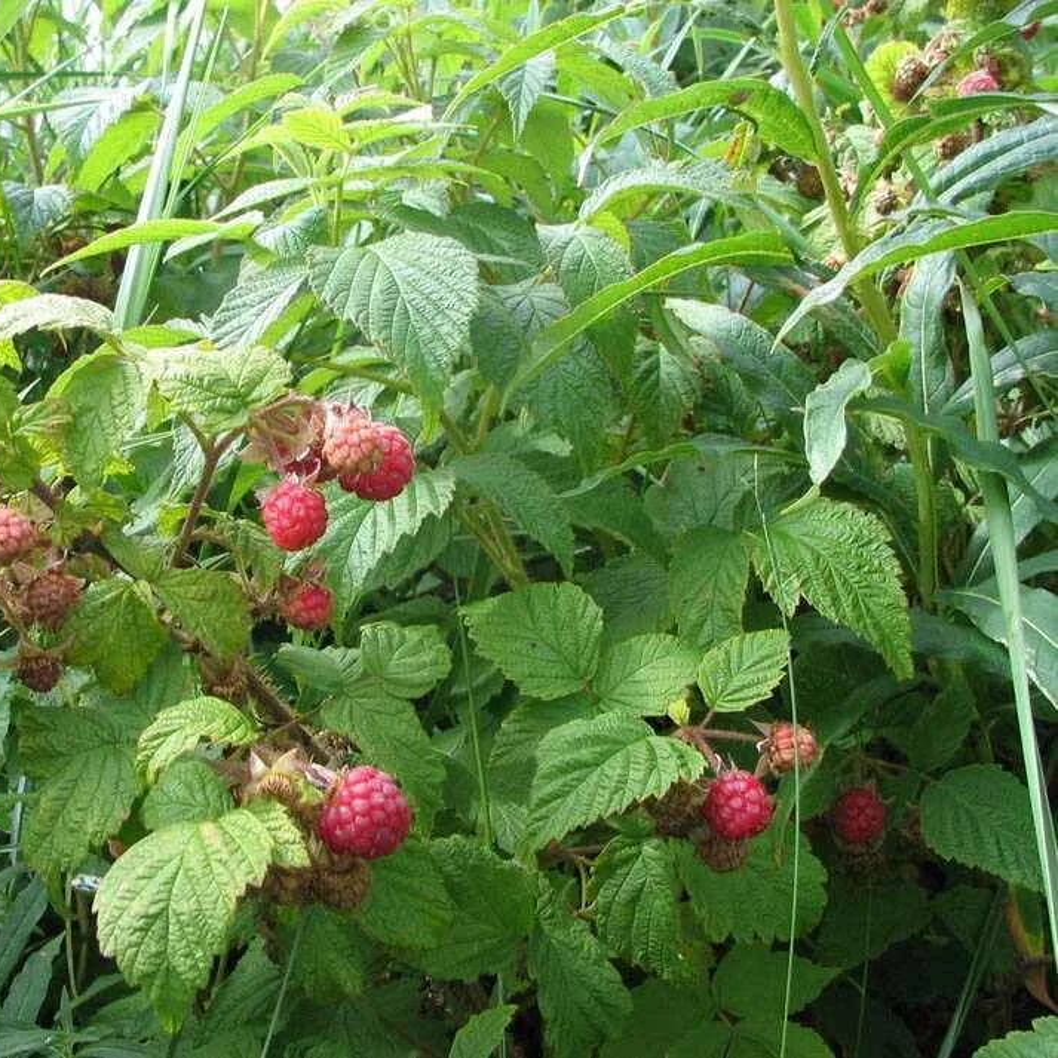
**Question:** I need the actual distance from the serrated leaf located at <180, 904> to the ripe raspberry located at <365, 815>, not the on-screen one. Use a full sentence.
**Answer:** Taking depth into account, the serrated leaf located at <180, 904> and the ripe raspberry located at <365, 815> are 43 mm apart.

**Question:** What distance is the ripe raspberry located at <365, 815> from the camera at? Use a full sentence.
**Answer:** The camera sees the ripe raspberry located at <365, 815> at a depth of 440 mm.

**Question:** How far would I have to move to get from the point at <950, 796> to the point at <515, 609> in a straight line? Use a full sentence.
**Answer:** The distance separating the point at <950, 796> and the point at <515, 609> is roughly 115 mm.

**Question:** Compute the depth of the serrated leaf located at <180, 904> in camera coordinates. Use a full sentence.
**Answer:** By my estimate, the serrated leaf located at <180, 904> is 425 mm from the camera.

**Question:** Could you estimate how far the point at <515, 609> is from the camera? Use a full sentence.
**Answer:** The estimated depth of the point at <515, 609> from the camera is 531 mm.

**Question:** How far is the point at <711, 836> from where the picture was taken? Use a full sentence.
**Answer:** The distance from the camera to the point at <711, 836> is 489 mm.

